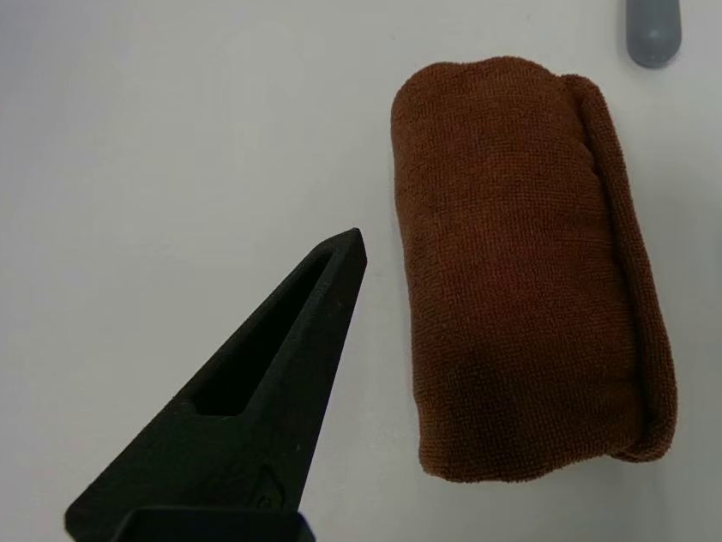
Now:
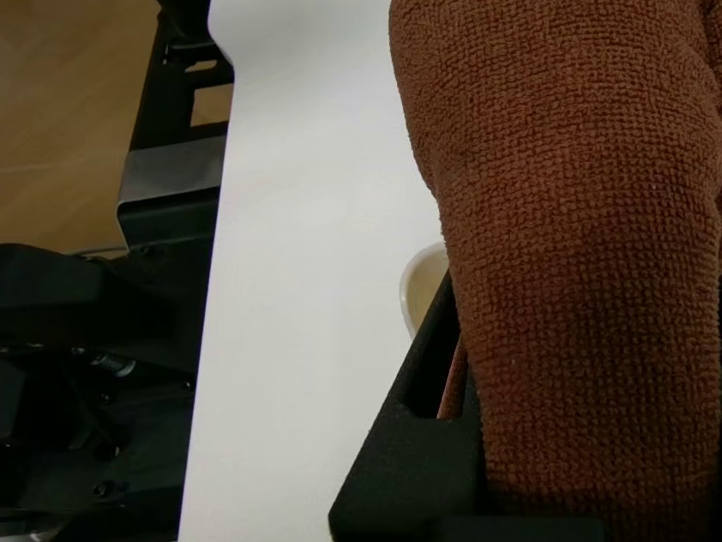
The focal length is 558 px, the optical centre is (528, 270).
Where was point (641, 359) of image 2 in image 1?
on the gripper
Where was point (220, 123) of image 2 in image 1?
out of view
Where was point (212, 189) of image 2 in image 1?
out of view
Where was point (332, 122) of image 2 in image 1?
out of view
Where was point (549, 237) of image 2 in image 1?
moved
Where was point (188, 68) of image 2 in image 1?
out of view
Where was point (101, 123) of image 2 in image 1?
out of view
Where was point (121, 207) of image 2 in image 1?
out of view
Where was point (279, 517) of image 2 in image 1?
out of view
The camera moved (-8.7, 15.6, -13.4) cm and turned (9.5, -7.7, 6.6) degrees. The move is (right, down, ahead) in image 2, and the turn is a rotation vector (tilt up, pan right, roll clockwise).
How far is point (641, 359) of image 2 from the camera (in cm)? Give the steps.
Same point in image 1: it moves with the camera, so can't triangulate
Depth ≈ 6.7 cm
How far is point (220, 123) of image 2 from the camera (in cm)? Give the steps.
Same point in image 1: out of view, so can't triangulate
Depth ≈ 49.5 cm
